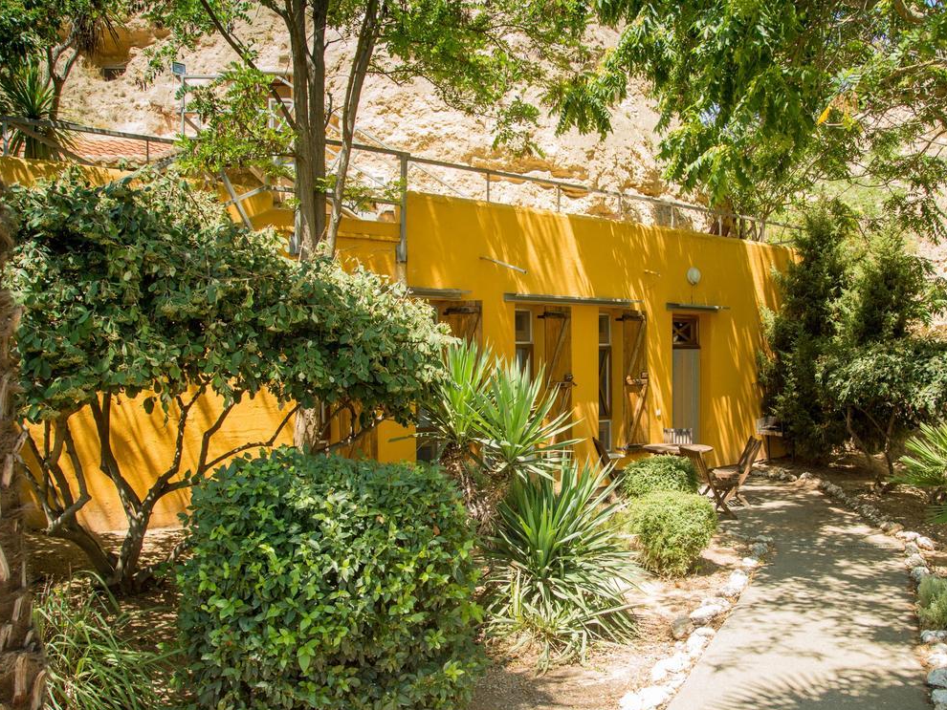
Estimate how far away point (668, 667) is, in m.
5.168
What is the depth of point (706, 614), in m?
6.145
